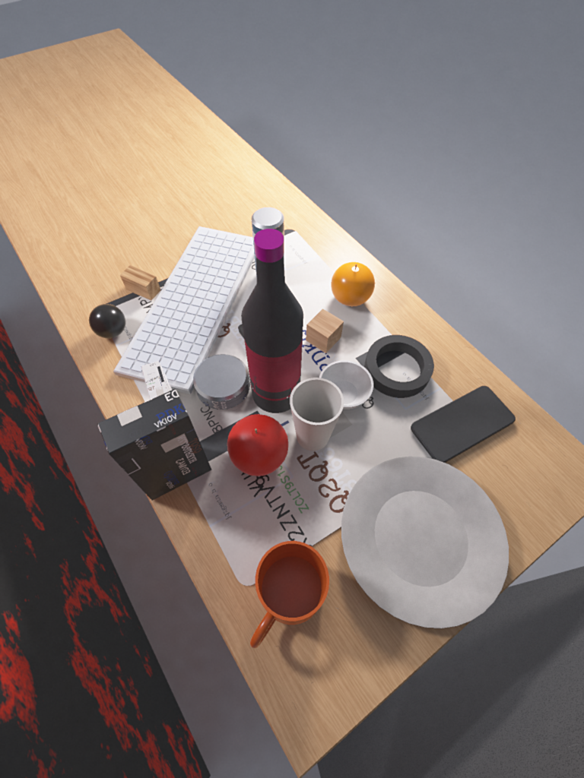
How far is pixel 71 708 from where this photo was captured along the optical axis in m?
0.655

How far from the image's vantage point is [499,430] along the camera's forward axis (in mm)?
652

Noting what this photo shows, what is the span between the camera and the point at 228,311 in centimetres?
76.6

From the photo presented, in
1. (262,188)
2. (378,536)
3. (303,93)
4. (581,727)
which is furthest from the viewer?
(303,93)

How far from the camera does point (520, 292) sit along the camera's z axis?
1.903 meters

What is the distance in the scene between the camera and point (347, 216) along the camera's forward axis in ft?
7.052

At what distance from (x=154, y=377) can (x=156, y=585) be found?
37.04 inches

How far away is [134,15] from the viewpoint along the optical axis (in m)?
3.309

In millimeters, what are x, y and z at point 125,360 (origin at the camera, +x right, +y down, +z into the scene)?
(-267, -46, 699)

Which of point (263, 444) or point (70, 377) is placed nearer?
point (263, 444)

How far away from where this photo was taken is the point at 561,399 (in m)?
1.632

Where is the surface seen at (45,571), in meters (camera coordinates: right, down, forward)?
(-0.473, 0.350, 0.838)

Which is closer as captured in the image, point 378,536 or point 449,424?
point 378,536

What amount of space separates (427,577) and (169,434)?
1.198 feet

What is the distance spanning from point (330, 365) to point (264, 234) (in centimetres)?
28.4

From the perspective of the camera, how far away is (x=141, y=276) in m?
0.768

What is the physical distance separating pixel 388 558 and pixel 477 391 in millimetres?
296
